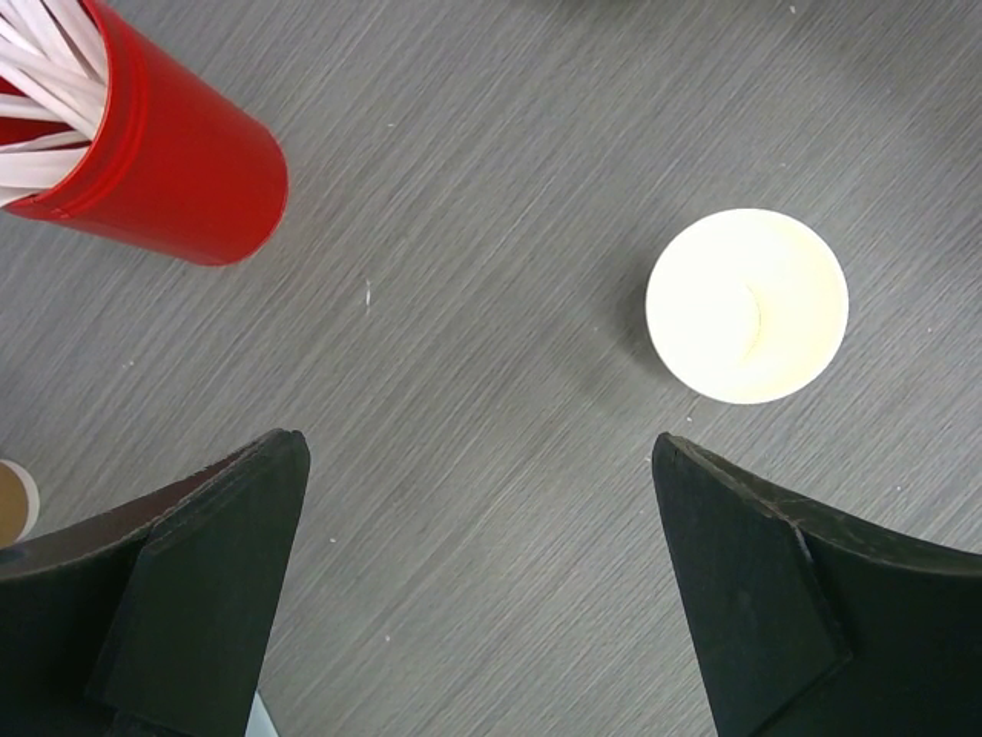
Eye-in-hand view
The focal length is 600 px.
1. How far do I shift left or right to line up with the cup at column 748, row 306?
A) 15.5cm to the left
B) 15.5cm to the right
B
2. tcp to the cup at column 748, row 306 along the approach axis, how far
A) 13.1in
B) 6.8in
B
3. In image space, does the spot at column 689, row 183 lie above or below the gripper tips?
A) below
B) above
B
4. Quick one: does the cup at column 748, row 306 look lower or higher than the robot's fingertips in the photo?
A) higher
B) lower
A
